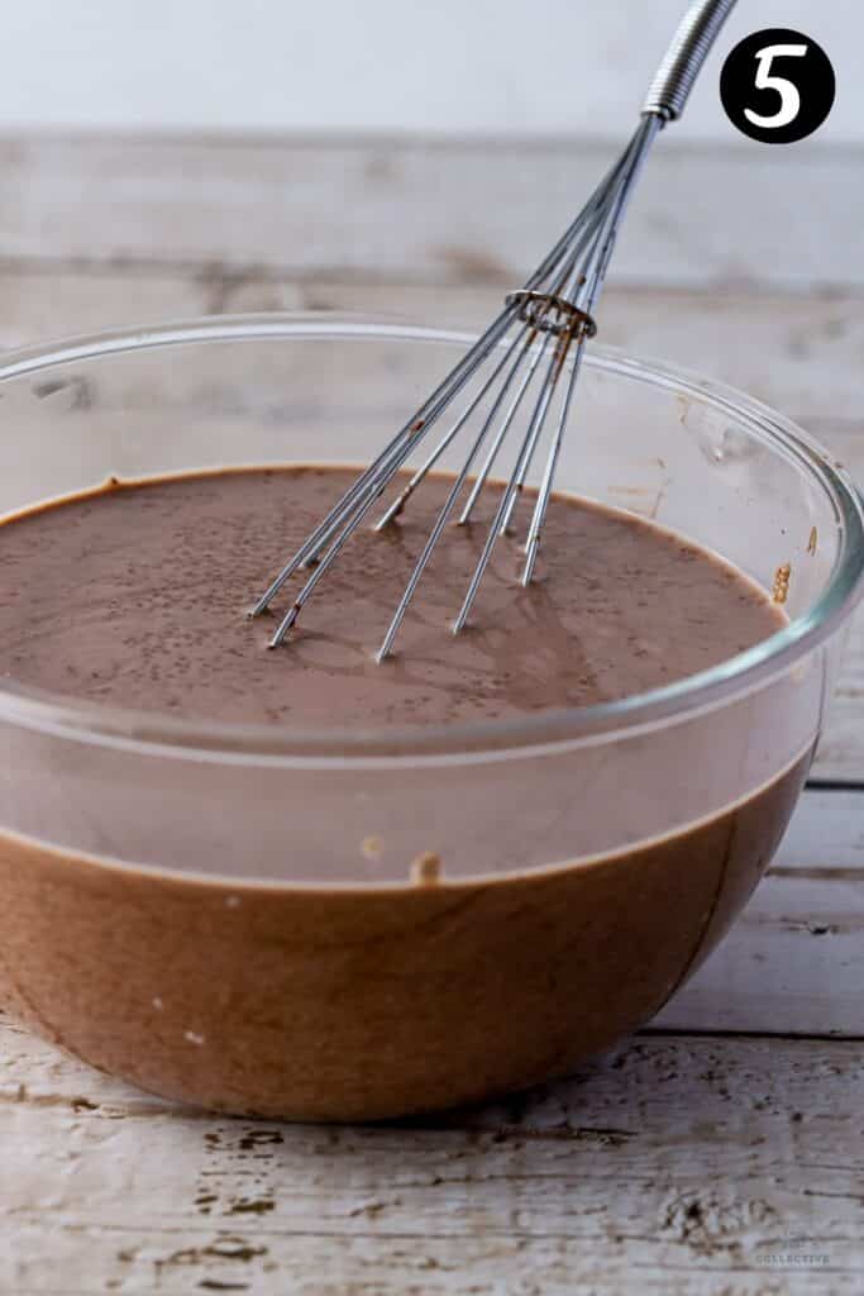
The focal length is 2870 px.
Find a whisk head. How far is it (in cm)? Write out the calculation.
Location: (491, 411)
Edge pixels: (277, 644), (658, 119)
Span in pixels = √((658 − 277)² + (644 − 119)²) = 649 px
Physical span ≈ 14.5 cm
Distance = focal length × physical span ÷ span in pixels = 2870 × 14.5 ÷ 649 = 64.1 cm
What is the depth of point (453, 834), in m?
0.553
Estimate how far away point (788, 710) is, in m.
0.580
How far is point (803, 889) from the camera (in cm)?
67.1
